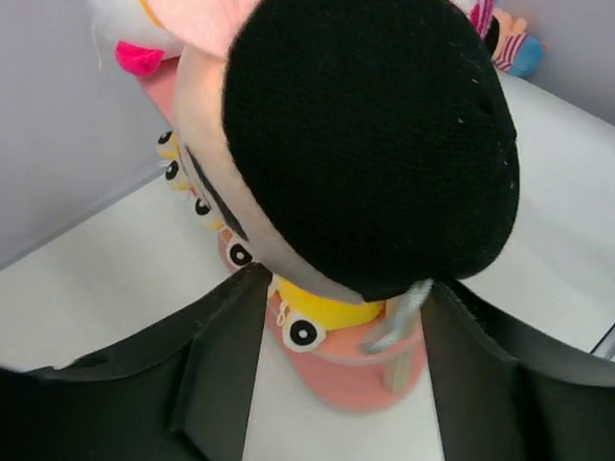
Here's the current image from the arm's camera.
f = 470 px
- measured depth of pixel (268, 459): 574 mm.
- measured depth of pixel (41, 215): 809 mm.
- measured depth of pixel (527, 313): 639 mm.
- measured depth of pixel (301, 411): 600 mm.
- measured depth of pixel (399, 438): 567 mm.
- measured depth of pixel (354, 431): 579 mm.
